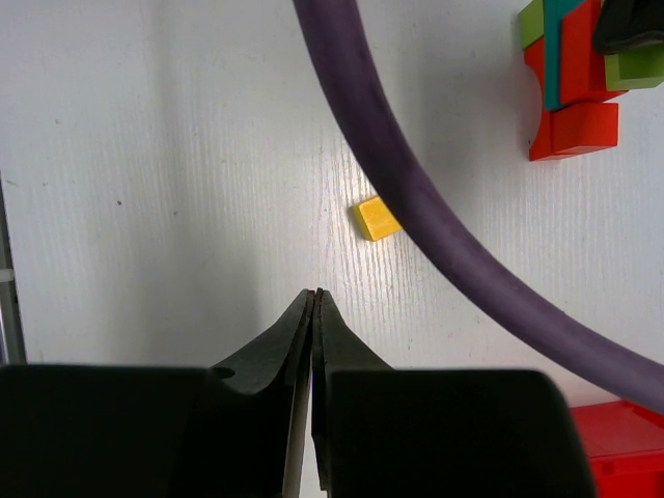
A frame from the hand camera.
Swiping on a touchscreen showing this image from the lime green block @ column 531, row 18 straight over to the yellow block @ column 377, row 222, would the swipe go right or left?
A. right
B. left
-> B
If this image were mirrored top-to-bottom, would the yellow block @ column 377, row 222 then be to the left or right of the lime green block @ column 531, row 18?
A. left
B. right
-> A
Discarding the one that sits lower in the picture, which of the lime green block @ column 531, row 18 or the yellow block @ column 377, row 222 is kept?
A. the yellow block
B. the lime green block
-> B
